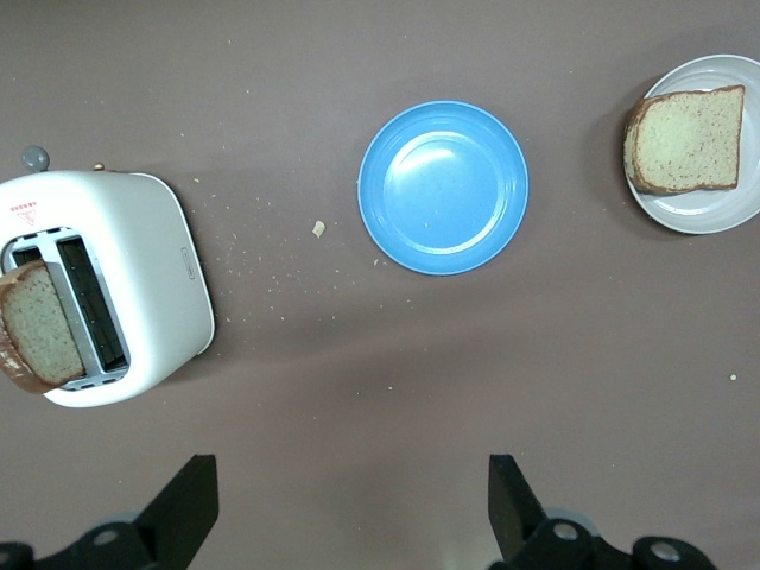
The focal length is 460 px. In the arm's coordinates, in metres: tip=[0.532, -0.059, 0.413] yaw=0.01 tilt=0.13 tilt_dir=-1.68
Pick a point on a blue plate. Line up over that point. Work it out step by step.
Blue plate: pixel (444, 171)
Spot straight below the gripper: (381, 265)
Error right in the picture ≈ 0.078 m
Error up in the picture ≈ 0.113 m
Picture right, in the arm's axes = (cos(yaw), sin(yaw)) = (cos(0.01), sin(0.01)) = (1.000, 0.010)
Picture up, in the arm's axes = (-sin(yaw), cos(yaw)) = (-0.010, 1.000)
Move = error right × picture right + error up × picture up = 0.078 × (1.000, 0.010) + 0.113 × (-0.010, 1.000) = (0.077, 0.114) m
Goal = tip + move = (0.532, -0.059) + (0.077, 0.114) = (0.609, 0.055) m
Distance to move = √(0.077² + 0.114²) = 0.138 m
Lined up to begin with (within 0.02 m)? 0.138 ≥ 0.02, so no
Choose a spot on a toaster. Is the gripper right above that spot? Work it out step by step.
Toaster: pixel (109, 232)
Spot straight below the gripper: (381, 265)
Error right in the picture ≈ -0.239 m
Error up in the picture ≈ 0.062 m
Picture right, in the arm's axes = (cos(yaw), sin(yaw)) = (cos(0.01), sin(0.01)) = (1.000, 0.010)
Picture up, in the arm's axes = (-sin(yaw), cos(yaw)) = (-0.010, 1.000)
Move = error right × picture right + error up × picture up = -0.239 × (1.000, 0.010) + 0.062 × (-0.010, 1.000) = (-0.240, 0.060) m
Goal = tip + move = (0.532, -0.059) + (-0.240, 0.060) = (0.292, 0.001) m
Distance to move = √((-0.240)² + 0.060²) = 0.247 m
Lined up (within 0.02 m)? 0.247 ≥ 0.02, so no
